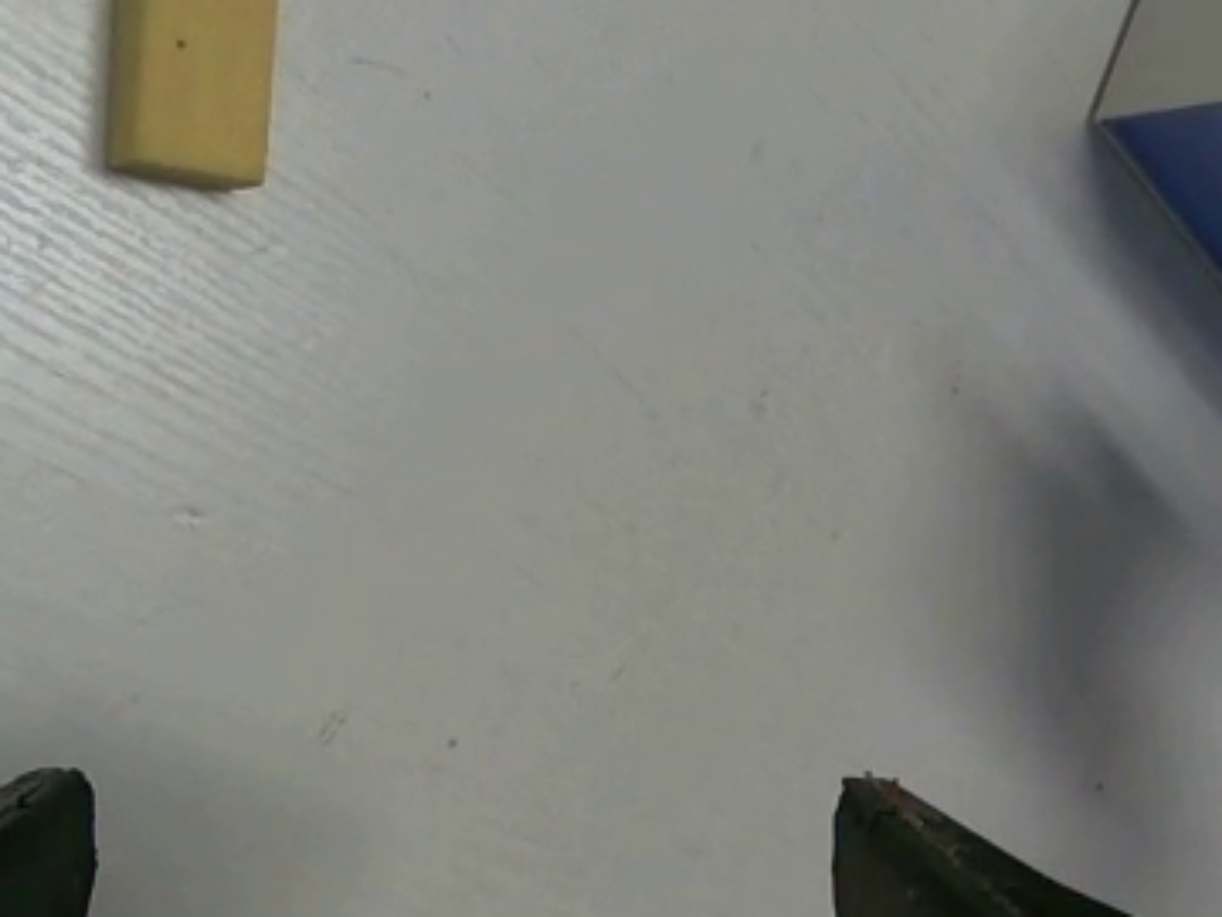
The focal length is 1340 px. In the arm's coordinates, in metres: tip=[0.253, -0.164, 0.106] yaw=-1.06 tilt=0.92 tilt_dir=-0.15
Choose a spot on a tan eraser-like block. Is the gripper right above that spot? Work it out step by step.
Tan eraser-like block: pixel (191, 56)
Spot straight below the gripper: (118, 666)
Offset right in the picture ~ 0.010 m
Offset up in the picture ~ 0.094 m
Picture right, in the arm's axes = (cos(yaw), sin(yaw)) = (cos(-1.06), sin(-1.06)) = (0.489, -0.872)
Picture up, in the arm's axes = (-sin(yaw), cos(yaw)) = (0.872, 0.489)
Move = offset right * picture right + offset up * picture up = 0.010 * (0.489, -0.872) + 0.094 * (0.872, 0.489) = (0.087, 0.037) m
Goal = tip + move = (0.253, -0.164) + (0.087, 0.037) = (0.340, -0.127) m
Length of the move = sqrt(0.087**2 + 0.037**2) = 0.095 m
Lined up (within 0.02 m)? 0.095 >= 0.02, so no
